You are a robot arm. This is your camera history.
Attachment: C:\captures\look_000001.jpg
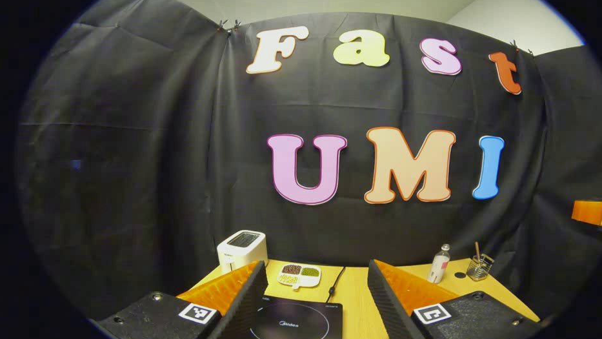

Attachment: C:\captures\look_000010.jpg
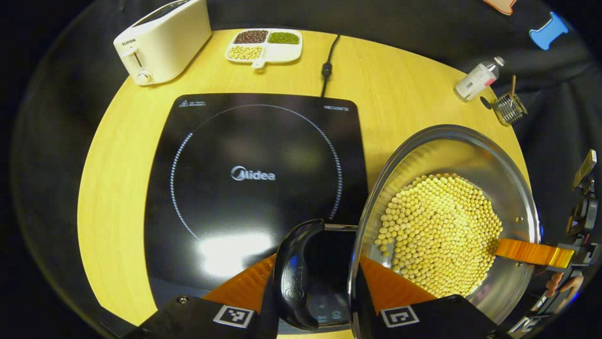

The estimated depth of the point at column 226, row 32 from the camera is 37.4 centimetres.
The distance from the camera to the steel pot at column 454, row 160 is 18.9 centimetres.
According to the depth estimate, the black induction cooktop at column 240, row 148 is 22.8 centimetres from the camera.
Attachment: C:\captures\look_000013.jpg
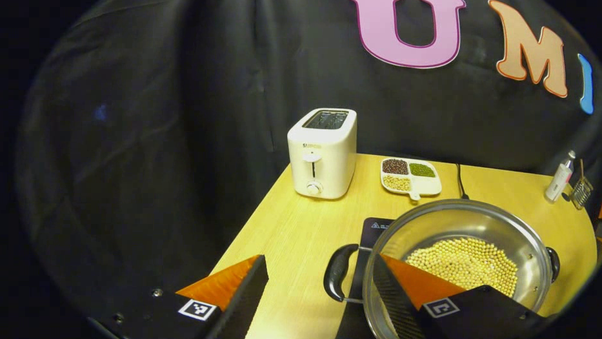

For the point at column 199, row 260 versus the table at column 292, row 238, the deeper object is the point at column 199, row 260.
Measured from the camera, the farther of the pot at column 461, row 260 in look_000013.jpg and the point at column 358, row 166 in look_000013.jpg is the point at column 358, row 166 in look_000013.jpg.
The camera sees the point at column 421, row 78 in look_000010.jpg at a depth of 37.6 centimetres.
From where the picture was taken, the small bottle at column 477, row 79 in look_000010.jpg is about 30.2 centimetres away.
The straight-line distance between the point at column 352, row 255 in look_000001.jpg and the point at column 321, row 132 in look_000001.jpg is 55.0 centimetres.
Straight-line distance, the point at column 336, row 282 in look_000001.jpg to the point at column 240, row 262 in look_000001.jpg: 34.1 centimetres.
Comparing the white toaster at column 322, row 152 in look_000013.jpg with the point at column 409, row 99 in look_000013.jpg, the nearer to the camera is the white toaster at column 322, row 152 in look_000013.jpg.
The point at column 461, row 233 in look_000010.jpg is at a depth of 18.0 centimetres.
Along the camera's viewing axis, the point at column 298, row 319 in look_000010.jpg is 8.8 centimetres out.
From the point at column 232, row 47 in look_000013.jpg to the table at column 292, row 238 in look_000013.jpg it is 55.8 centimetres.
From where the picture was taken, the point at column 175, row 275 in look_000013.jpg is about 39.3 centimetres away.
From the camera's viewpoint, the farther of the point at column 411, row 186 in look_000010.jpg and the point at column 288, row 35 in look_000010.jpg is the point at column 288, row 35 in look_000010.jpg.
